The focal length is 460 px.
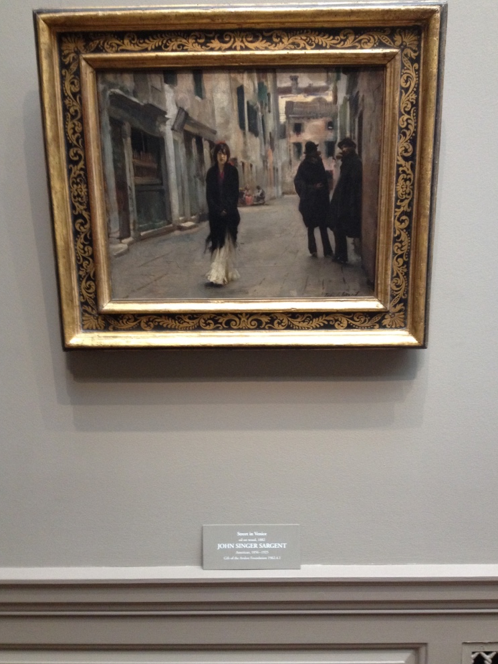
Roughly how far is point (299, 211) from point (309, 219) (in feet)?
0.09

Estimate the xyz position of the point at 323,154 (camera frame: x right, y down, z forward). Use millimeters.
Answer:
(157, -375, 979)

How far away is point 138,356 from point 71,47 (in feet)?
2.16

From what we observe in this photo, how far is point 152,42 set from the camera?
0.94 meters

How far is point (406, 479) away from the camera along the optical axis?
1136 millimetres

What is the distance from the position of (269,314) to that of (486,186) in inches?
22.3

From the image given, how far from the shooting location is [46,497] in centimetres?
115

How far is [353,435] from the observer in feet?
3.69

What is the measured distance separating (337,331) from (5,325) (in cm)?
77

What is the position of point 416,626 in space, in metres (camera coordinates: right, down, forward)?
(0.42, 0.75, 1.18)

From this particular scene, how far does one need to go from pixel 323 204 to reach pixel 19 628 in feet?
4.24

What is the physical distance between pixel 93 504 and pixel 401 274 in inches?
36.0

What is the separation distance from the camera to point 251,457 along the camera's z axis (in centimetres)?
113

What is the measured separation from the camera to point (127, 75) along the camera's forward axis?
96 centimetres

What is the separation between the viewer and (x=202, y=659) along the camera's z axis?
1193 mm

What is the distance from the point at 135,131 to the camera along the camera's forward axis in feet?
3.19

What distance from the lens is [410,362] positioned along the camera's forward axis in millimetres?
1098

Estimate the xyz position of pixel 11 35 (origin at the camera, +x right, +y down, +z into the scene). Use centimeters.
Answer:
(-51, -64, 100)
